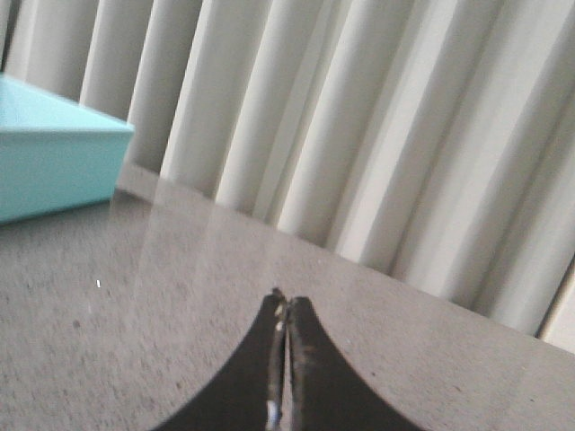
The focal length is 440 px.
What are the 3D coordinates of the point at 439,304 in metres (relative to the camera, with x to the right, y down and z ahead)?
(0.209, 0.139, 0.621)

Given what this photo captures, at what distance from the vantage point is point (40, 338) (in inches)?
12.38

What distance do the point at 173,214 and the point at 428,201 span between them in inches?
15.07

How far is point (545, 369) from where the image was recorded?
525mm

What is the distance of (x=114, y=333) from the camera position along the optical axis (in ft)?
1.13

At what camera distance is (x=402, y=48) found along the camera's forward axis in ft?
2.14

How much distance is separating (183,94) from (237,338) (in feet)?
1.60

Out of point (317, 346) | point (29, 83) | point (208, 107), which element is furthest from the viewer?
point (29, 83)

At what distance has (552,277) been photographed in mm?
603

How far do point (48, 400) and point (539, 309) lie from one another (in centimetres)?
60.2

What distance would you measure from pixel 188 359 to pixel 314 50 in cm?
52.3

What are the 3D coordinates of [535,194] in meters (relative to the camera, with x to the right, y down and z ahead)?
(0.346, -0.016, 0.627)

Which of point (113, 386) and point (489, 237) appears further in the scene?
point (489, 237)

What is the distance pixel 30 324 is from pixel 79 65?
668mm

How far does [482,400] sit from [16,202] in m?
0.50

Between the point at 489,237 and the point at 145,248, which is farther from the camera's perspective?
the point at 489,237

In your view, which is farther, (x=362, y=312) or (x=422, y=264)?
(x=422, y=264)

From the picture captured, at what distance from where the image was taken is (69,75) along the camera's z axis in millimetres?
855

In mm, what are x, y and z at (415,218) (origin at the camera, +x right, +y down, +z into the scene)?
(195, 20, 690)

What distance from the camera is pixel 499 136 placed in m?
0.60

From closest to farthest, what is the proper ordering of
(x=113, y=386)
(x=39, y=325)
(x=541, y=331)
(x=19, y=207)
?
(x=113, y=386) → (x=39, y=325) → (x=19, y=207) → (x=541, y=331)

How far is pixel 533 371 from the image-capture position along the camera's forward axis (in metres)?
0.51

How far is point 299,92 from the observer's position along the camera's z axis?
715 millimetres
